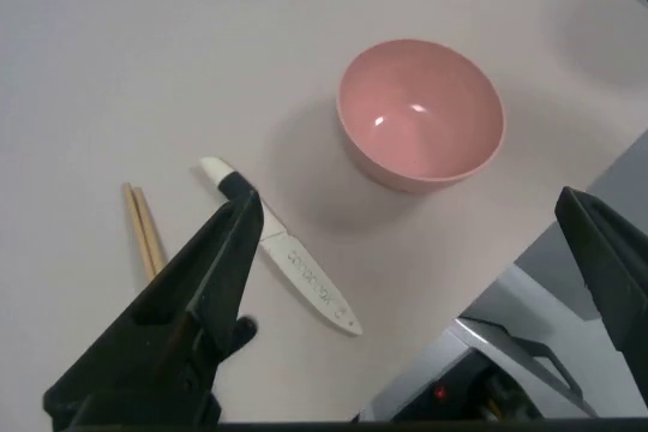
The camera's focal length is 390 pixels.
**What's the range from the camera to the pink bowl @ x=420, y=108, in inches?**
The camera is 15.1 in from the pink bowl @ x=420, y=108.

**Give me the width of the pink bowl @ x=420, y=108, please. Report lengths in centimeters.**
My estimate is 13.5 cm.

